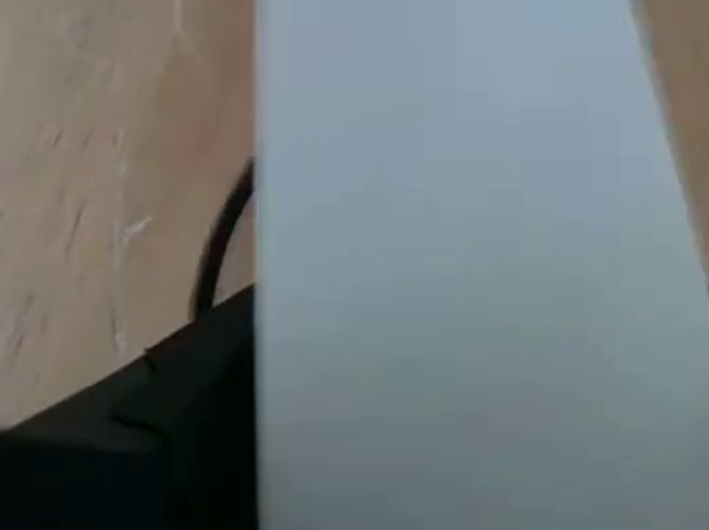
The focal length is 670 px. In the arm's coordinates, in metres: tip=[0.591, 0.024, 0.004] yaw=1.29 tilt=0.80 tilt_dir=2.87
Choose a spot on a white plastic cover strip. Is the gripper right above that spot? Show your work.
White plastic cover strip: at (502, 426)
Spot straight below the gripper: (481, 312)
Offset right in the picture ≈ -0.001 m
Offset up in the picture ≈ -0.022 m
Picture right, in the arm's axes = (cos(yaw), sin(yaw)) = (cos(1.29), sin(1.29)) = (0.277, 0.961)
Picture up, in the arm's axes = (-sin(yaw), cos(yaw)) = (-0.961, 0.277)
Move = offset right × picture right + offset up × picture up = -0.001 × (0.277, 0.961) + (-0.022) × (-0.961, 0.277) = (0.021, -0.007) m
Goal = tip + move = (0.591, 0.024) + (0.021, -0.007) = (0.612, 0.017) m
Distance to move = √(0.021² + (-0.007)²) = 0.022 m
Lined up (within 0.02 m)? 0.022 ≥ 0.02, so no
